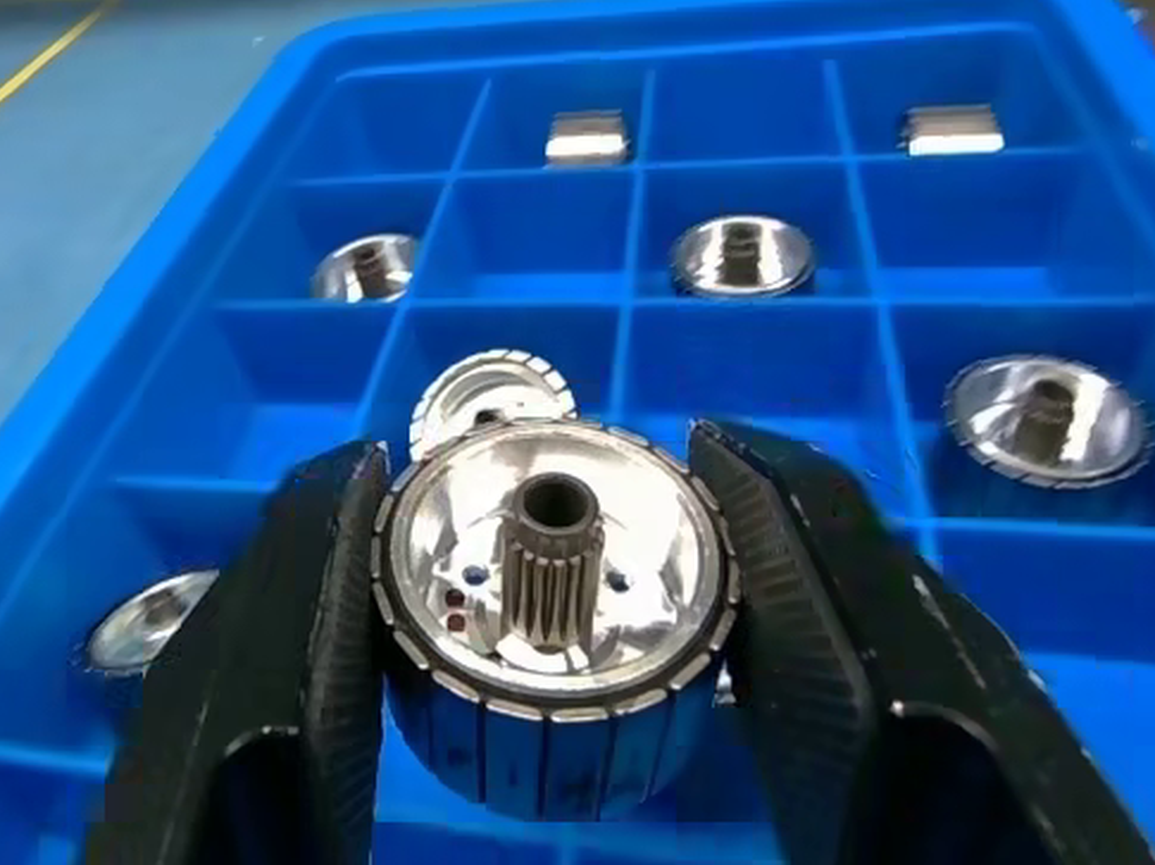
[request] Is the metal roller near (546, 625)'s width bigger than 6cm? True or false?
[reply] False
[request] How far is the metal roller near (546, 625) from me, looking through this camera? Measure in centimetres. Answer in a sentence.
[reply] The depth is 8.1cm.
